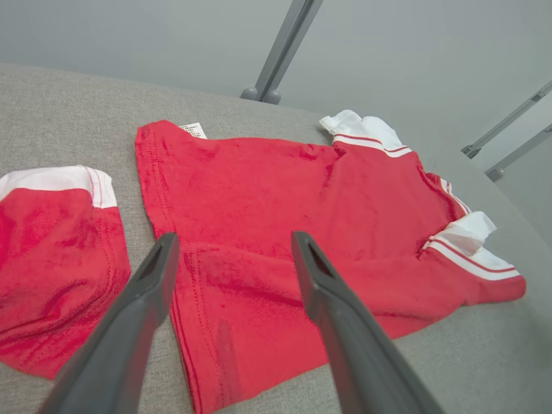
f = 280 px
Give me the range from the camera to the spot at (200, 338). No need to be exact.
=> 17 centimetres
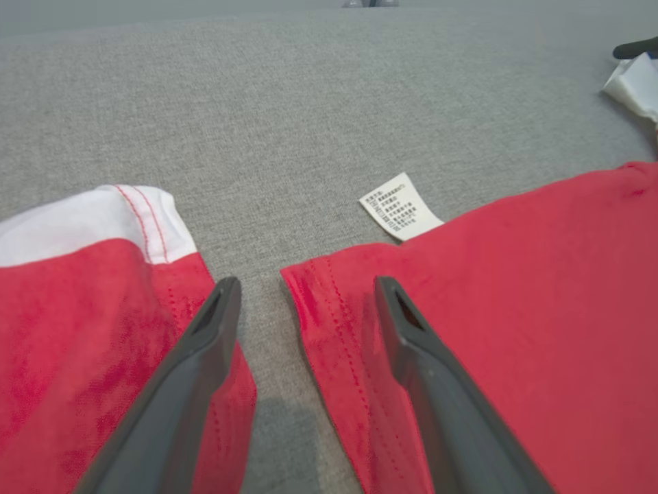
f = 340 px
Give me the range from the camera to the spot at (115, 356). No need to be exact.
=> 8 centimetres
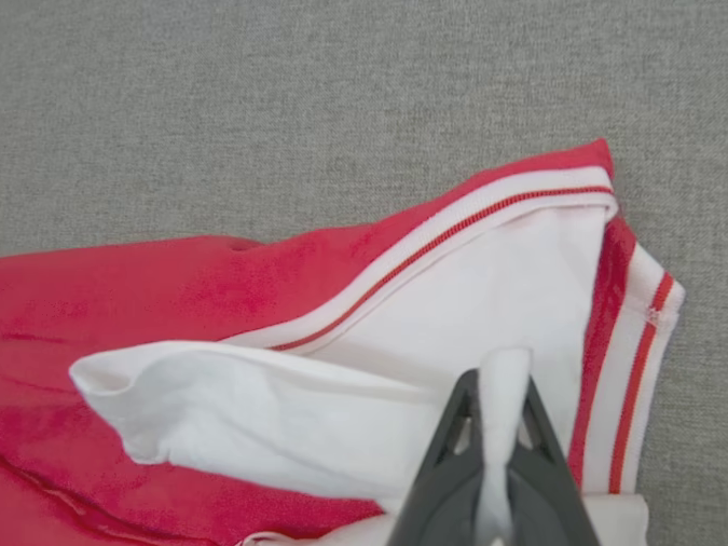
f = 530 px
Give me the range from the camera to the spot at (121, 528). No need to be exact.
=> 21 centimetres
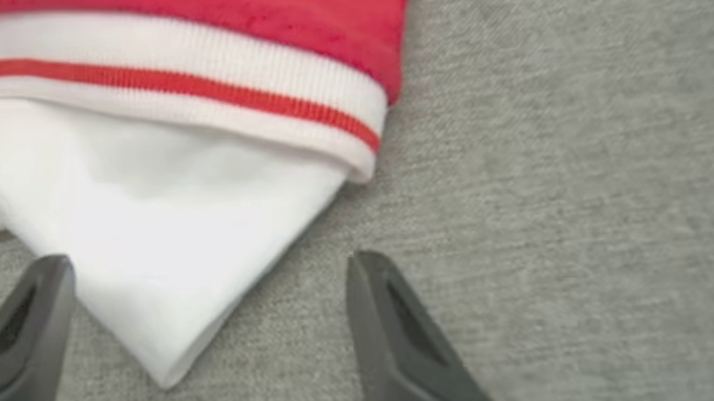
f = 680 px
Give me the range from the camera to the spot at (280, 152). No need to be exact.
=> 11 centimetres
